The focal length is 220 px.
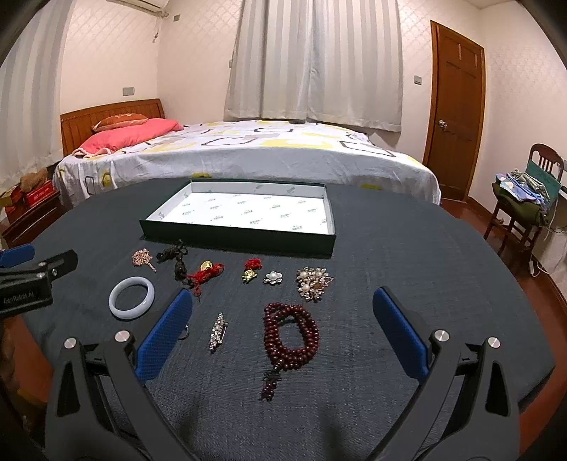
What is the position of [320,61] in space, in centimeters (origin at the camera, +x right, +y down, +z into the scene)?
(33.8, -147.8, 149.4)

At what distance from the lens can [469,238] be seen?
36.5cm

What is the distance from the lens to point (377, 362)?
167 mm

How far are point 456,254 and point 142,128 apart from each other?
5.816 feet

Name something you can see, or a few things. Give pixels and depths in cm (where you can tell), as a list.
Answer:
- black cord pendant [177, 261]
- pearl brooch [314, 282]: 24.5 cm
- wooden door [455, 106]
- small pearl flower [273, 277]: 26.4 cm
- small crystal brooch [216, 331]: 19.4 cm
- dark red bead bracelet [291, 333]

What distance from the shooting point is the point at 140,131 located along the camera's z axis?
3.862 ft

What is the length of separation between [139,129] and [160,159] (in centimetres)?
82.5

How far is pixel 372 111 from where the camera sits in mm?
1654

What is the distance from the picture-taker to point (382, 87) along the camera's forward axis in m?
1.525

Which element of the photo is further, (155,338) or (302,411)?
(302,411)

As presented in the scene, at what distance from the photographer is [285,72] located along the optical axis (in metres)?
1.586

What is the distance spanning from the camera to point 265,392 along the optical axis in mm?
143

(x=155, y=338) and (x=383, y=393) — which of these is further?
(x=383, y=393)

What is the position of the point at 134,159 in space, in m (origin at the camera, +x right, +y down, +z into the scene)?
(-0.623, -0.292, 0.733)

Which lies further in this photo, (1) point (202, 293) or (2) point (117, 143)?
(2) point (117, 143)

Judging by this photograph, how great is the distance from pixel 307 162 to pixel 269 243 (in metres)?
0.425

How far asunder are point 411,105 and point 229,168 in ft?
6.427

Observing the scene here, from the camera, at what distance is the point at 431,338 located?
0.198ft
